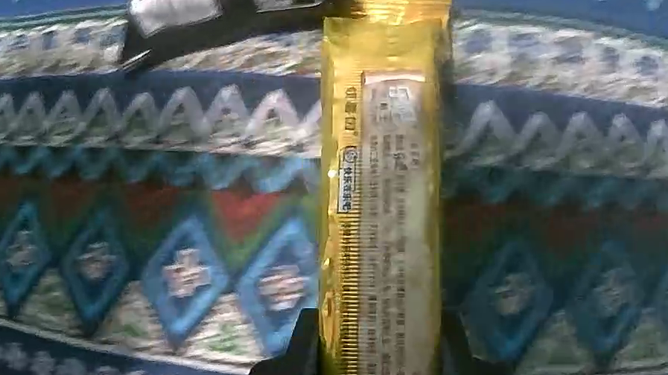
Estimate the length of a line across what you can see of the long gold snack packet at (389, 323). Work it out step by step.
Physical size ≈ 2.8 cm
Opposite edges: (320, 322), (440, 325)
Apparent size = sqrt((440 - 320)^2 + (325 - 322)^2) = 120 px
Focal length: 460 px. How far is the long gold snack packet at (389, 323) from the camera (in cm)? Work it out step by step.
Distance from the camera = focal length * physical size / apparent size = 460 * 2.8 / 120 = 10.7 cm
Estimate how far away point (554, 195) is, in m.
0.151
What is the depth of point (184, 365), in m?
0.140
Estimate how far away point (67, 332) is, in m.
0.140
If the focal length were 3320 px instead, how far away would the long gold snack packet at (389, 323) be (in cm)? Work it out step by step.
Distance from the camera = focal length * physical size / apparent size = 3320 * 2.8 / 120 = 77.5 cm
